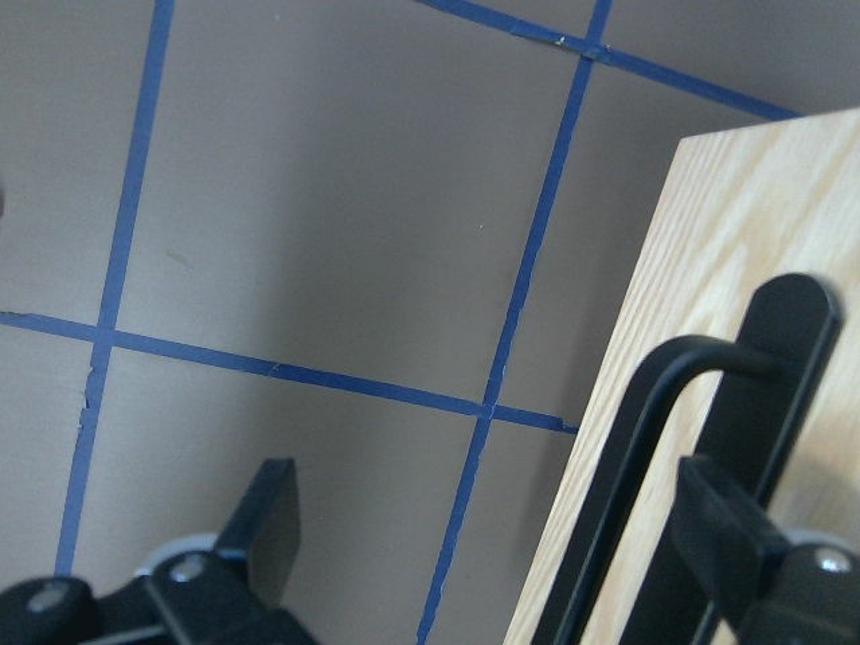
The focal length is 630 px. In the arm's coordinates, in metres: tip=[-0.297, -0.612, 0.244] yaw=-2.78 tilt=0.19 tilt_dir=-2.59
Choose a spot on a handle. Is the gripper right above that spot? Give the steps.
Handle: at (645, 444)
Going straight down, the gripper lands at: (395, 317)
Offset right in the picture ~ 0.033 m
Offset up in the picture ~ 0.012 m, after correcting for the viewing angle (in raw pixels, the point is below the landing spot)
Picture right, in the arm's axes = (cos(yaw), sin(yaw)) = (cos(-2.78), sin(-2.78)) = (-0.935, -0.354)
Picture up, in the arm's axes = (-sin(yaw), cos(yaw)) = (0.354, -0.935)
Move = offset right * picture right + offset up * picture up = 0.033 * (-0.935, -0.354) + 0.012 * (0.354, -0.935) = (-0.027, -0.023) m
Goal = tip + move = (-0.297, -0.612) + (-0.027, -0.023) = (-0.324, -0.635) m
Length of the move = sqrt((-0.027)**2 + (-0.023)**2) = 0.035 m
Lined up (within 0.02 m)? 0.035 >= 0.02, so no
